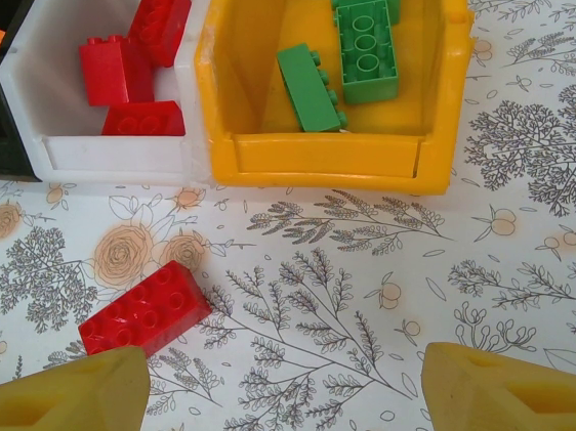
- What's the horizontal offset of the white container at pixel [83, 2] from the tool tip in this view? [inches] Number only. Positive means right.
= -5.2
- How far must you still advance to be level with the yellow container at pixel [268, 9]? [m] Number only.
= 0.221
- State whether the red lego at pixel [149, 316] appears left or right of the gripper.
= left
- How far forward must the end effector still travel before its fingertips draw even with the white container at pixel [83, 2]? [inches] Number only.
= 9.1
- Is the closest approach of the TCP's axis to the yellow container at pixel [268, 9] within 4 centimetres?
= no
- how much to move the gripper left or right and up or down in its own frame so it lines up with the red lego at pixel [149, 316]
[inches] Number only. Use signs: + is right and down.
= [-2.7, 2.5]
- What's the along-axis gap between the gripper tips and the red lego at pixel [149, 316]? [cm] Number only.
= 9.4
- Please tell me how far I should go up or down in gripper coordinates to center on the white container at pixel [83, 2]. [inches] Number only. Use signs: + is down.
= -3.4
